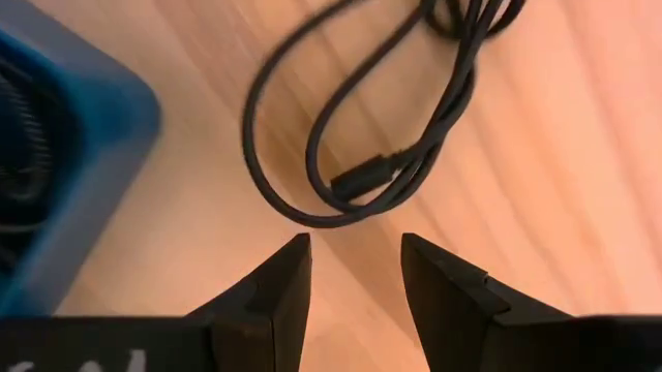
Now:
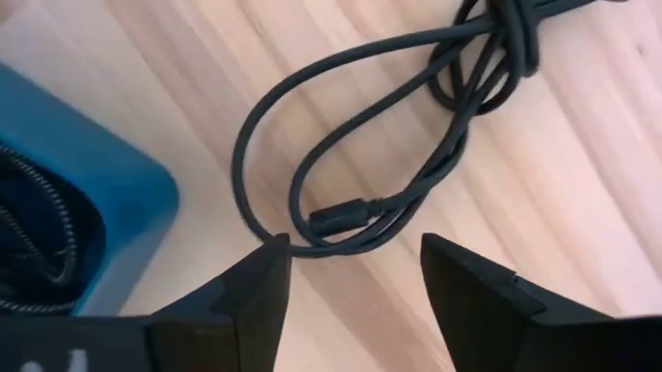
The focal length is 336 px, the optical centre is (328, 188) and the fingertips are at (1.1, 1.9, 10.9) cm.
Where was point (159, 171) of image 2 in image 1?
[137, 82]
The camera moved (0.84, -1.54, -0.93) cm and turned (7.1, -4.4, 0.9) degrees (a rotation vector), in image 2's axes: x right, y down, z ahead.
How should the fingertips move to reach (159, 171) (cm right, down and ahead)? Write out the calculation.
In image 1: (137, 82)
Lens distortion: small
Without the rotation = (137, 82) rotated by (-7.1, 4.4, -0.9) degrees = (174, 132)
Disparity in y = 132 - 171 = -39 px
Pixels from centre = 132 - 188 = -56 px
Depth = (focal length × move down - pixels from centre × move ahead) / disparity = (336 × (-1.54) - (-56) × (-0.93)) / (-39) = (-517.44 - 52.08) / (-39) = -569.52 / (-39) = 14.6 cm
Right of the camera = (x - centre x) × depth / focal length = (159 - 328) × 14.6 / 336 = -7.3 cm
Down from the camera = (y - centre y) × depth / focal length = (171 - 188) × 14.6 / 336 = -0.7 cm
From the fingertips = (right, down, depth) - fingertips = (-7.3, -0.7, 14.6) - (1.1, 1.9, 10.9) = (-8.4, -2.6, 3.7) cm
Between the fingers? no
